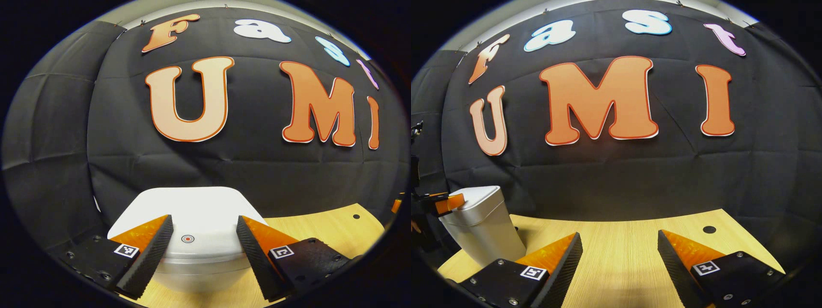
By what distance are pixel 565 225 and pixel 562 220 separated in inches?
1.75

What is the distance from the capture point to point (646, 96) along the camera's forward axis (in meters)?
0.457

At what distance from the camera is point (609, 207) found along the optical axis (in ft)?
1.868

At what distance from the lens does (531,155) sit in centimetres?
52.7

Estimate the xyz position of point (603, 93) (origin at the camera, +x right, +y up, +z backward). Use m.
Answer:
(-0.040, 0.220, -0.460)

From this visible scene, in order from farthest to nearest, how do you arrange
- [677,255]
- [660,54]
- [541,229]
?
1. [541,229]
2. [660,54]
3. [677,255]

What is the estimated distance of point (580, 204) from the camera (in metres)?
0.574

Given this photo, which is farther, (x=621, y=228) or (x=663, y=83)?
(x=621, y=228)

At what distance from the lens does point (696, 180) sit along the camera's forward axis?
521 mm

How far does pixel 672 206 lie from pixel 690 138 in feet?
1.004

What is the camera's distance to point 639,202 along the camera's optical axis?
1.830 ft

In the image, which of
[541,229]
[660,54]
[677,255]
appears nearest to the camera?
[677,255]

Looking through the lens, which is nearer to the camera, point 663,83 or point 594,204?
point 663,83

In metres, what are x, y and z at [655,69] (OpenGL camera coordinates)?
(0.129, 0.322, -0.433)

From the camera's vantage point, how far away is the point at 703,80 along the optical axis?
42.8 centimetres

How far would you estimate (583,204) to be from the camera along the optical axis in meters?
0.574

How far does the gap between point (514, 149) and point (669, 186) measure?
630mm

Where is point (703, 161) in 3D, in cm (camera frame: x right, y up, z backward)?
(31.8, -2.4, -50.0)

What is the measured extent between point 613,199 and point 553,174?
25.4 centimetres

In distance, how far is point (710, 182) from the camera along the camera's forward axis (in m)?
0.520

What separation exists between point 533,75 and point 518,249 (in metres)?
0.714

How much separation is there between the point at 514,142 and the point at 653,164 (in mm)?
541

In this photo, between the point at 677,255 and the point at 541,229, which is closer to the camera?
the point at 677,255
